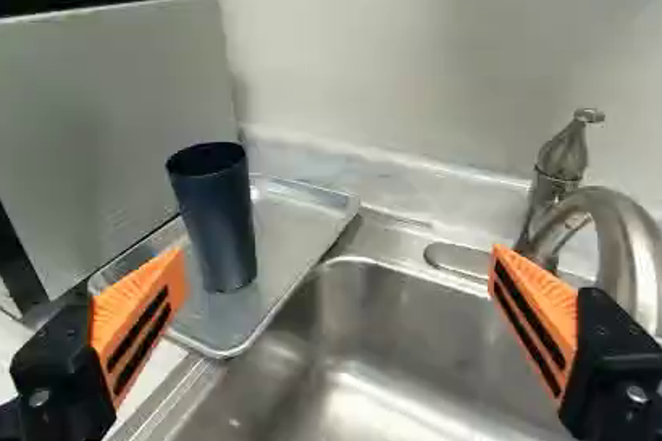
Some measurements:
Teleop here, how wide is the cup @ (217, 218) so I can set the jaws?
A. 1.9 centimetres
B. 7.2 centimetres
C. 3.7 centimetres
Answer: B.
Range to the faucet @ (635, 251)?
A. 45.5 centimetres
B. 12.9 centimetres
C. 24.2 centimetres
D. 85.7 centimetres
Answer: C.
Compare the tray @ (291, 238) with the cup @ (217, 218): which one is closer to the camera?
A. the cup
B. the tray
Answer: A.
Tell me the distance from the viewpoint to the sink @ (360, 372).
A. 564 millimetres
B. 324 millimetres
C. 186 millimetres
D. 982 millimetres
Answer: A.
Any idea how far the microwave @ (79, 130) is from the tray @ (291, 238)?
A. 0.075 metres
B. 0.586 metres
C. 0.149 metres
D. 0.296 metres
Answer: D.
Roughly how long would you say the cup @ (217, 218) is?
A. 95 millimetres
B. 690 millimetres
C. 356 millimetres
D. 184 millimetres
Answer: D.
